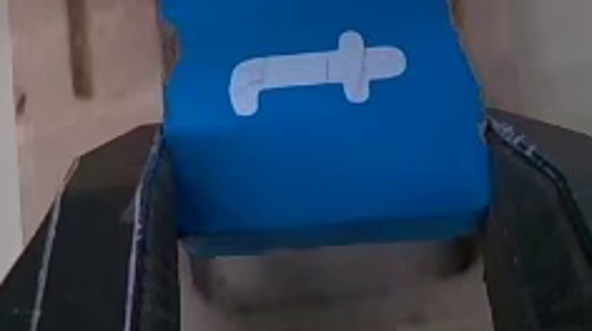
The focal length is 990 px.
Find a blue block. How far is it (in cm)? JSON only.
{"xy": [322, 96], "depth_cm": 9.6}
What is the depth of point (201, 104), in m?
0.097
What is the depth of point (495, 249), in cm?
9.0
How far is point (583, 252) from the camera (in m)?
0.069
